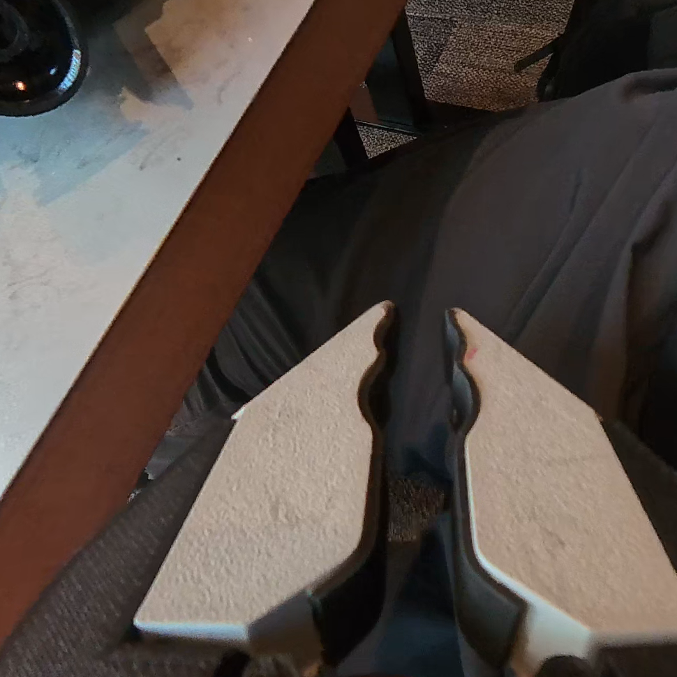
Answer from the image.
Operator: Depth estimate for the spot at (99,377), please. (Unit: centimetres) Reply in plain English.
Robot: It's 12.6 centimetres away.
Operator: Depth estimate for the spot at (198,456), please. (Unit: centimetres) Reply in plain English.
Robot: It's 9.1 centimetres away.
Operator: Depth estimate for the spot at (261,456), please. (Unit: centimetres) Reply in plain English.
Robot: It's 8.9 centimetres away.
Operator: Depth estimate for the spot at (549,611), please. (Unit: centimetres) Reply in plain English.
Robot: It's 6.1 centimetres away.
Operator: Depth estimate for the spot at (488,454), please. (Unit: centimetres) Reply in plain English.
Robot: It's 8.4 centimetres away.
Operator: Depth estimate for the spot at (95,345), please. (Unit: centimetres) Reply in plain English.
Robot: It's 12.4 centimetres away.
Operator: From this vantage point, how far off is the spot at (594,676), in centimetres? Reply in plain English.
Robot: 5.6 centimetres, roughly.
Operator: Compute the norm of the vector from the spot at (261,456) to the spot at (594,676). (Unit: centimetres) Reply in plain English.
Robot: roughly 5.5 centimetres
